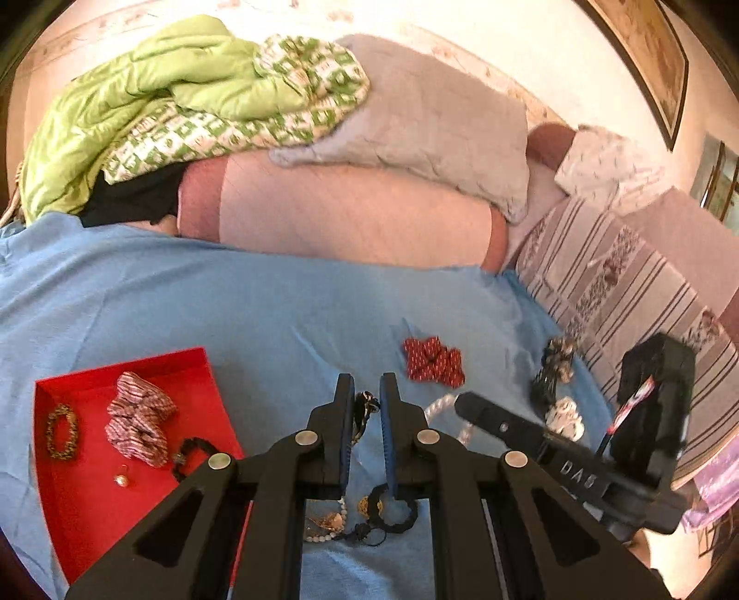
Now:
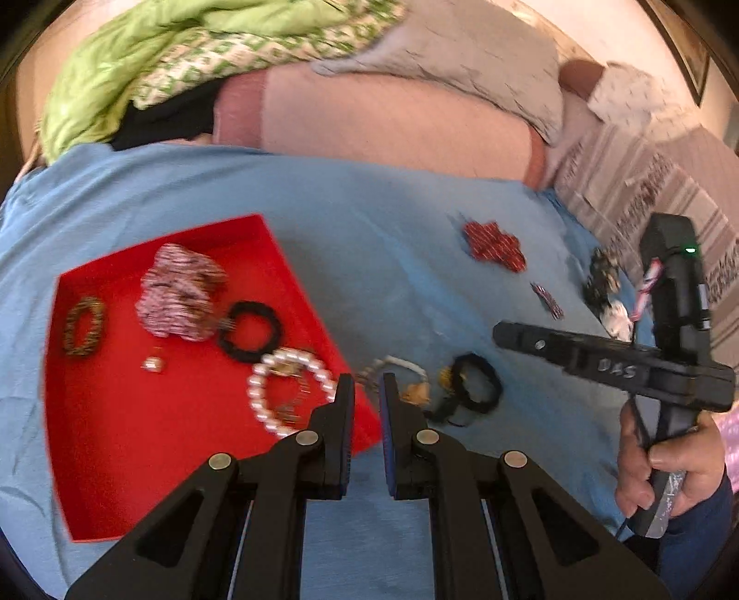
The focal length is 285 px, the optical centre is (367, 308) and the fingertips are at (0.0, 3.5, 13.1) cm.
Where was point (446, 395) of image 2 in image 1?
[362, 519]
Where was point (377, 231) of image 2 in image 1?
[313, 355]
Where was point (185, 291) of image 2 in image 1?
[143, 428]
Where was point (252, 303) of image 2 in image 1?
[198, 440]
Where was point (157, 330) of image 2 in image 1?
[123, 452]
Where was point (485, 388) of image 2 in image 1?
[402, 511]
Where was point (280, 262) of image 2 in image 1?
[218, 400]
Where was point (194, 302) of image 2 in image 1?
[150, 439]
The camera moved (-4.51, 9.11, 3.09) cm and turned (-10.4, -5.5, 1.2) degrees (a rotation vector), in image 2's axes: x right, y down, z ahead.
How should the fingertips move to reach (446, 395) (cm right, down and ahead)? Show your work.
In image 1: (362, 519)
Lens distortion: too large to triangulate
Depth ≈ 22.7 cm
Right of the camera ≈ 6.6 cm
Down from the camera ≈ 7.3 cm
Offset = (right, down, depth) − fingertips = (6.6, 7.3, 22.7) − (0.0, 3.5, 13.1) = (6.6, 3.8, 9.6) cm
Between the fingers? no
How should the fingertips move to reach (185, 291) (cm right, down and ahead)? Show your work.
In image 1: (143, 428)
Lens distortion: too large to triangulate
Depth ≈ 18.7 cm
Right of the camera ≈ -14.1 cm
Down from the camera ≈ -1.4 cm
Offset = (right, down, depth) − fingertips = (-14.1, -1.4, 18.7) − (0.0, 3.5, 13.1) = (-14.1, -4.9, 5.6) cm
Between the fingers? no
